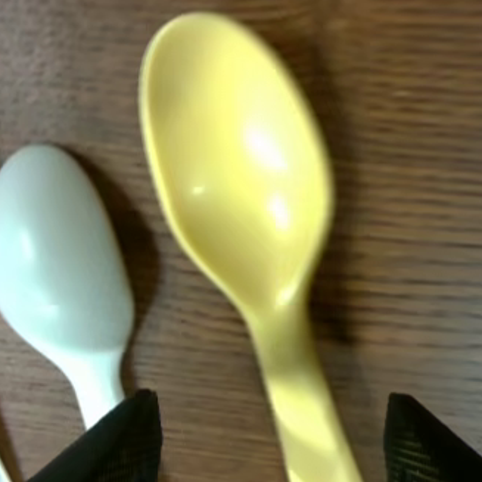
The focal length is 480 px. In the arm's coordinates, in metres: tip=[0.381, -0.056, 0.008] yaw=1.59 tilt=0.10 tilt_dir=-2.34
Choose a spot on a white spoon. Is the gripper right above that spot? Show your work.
White spoon: pixel (55, 269)
Where the gripper would land: (274, 380)
Error right in the image ≈ -0.048 m
Error up in the image ≈ 0.024 m
Image right, in the arm's axes = (cos(yaw), sin(yaw)) = (cos(1.59), sin(1.59)) = (-0.019, 1.000)
Image up, in the arm's axes = (-sin(yaw), cos(yaw)) = (-1.000, -0.019)
Move = error right · image right + error up · image up = -0.048 · (-0.019, 1.000) + 0.024 · (-1.000, -0.019) = (-0.023, -0.048) m
Target = tip + move = (0.381, -0.056) + (-0.023, -0.048) = (0.358, -0.104) m
Distance to move = √((-0.023)² + (-0.048)²) = 0.053 m
Lined up (within 0.02 m)? 0.053 ≥ 0.02, so no
